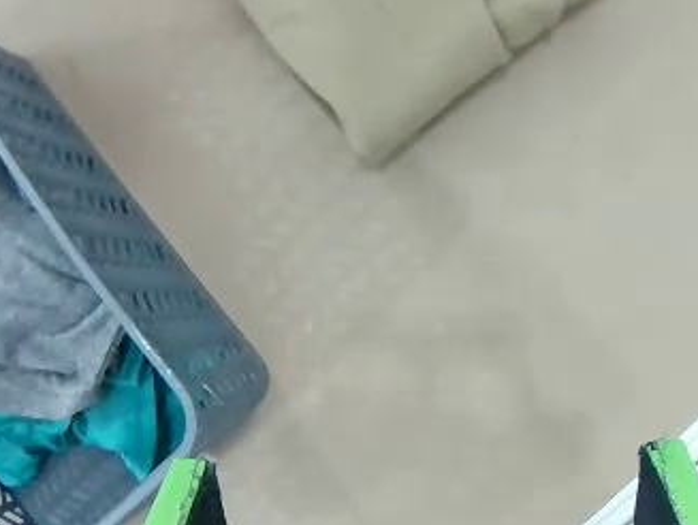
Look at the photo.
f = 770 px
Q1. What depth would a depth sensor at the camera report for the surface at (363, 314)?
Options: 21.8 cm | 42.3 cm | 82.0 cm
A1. 42.3 cm

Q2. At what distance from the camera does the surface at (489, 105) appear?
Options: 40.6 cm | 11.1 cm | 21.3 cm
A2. 40.6 cm

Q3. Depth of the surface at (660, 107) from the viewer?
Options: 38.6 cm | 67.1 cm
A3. 38.6 cm

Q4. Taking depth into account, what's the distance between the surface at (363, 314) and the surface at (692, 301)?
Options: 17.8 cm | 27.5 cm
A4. 17.8 cm

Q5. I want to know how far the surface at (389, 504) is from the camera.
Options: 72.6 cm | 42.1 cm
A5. 42.1 cm

